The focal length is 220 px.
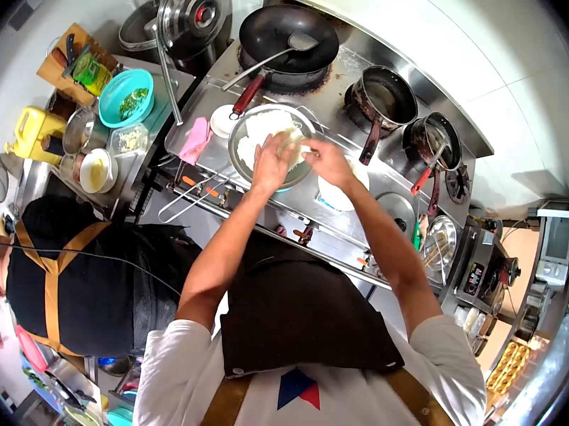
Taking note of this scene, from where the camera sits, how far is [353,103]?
2.141 ft

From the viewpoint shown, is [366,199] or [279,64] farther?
[279,64]

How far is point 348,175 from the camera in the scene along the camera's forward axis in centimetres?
41.2

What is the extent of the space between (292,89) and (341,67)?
0.812ft

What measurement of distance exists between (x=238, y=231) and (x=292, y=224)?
1014 millimetres

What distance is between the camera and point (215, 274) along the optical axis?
357 mm

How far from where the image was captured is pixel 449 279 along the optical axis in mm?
805

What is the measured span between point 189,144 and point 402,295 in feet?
2.332

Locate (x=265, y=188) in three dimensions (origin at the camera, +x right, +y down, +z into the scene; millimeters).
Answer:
(-37, -47, 425)

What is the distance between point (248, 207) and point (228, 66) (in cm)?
55.8

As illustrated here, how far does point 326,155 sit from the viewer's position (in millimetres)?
423

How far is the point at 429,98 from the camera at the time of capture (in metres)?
0.746

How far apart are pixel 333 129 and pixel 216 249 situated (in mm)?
573

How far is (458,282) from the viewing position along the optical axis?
796 mm

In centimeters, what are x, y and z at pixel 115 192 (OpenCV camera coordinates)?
(-58.7, -7.4, 59.3)

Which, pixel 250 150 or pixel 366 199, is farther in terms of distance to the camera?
pixel 250 150

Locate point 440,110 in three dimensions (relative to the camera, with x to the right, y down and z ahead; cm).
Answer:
(73.4, -48.1, 74.3)

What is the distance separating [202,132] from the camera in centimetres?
63.0

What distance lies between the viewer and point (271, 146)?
1.460ft

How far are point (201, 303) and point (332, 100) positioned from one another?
0.732 m
